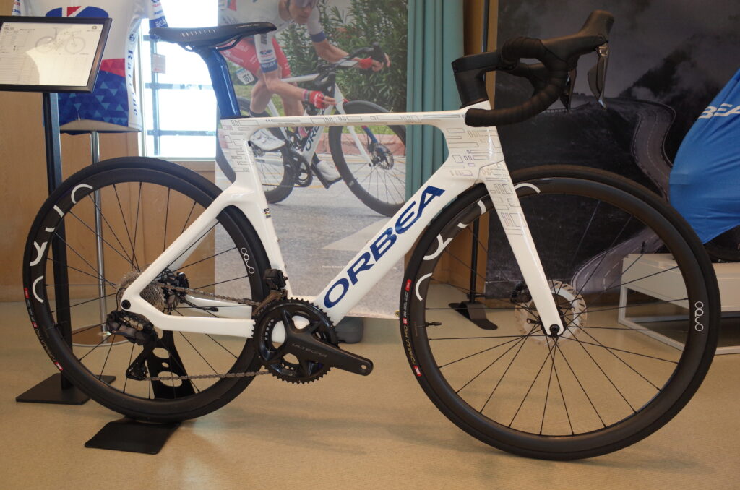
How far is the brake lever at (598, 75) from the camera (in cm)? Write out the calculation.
Endpoints: (606, 43), (601, 106)
Actual size ≈ 10.9 cm
Apparent size = √((606 − 601)² + (106 − 43)²) = 63 px
Focal length ≈ 570 px
Depth = focal length × actual size ÷ apparent size = 570 × 10.9 ÷ 63 = 98.6 cm
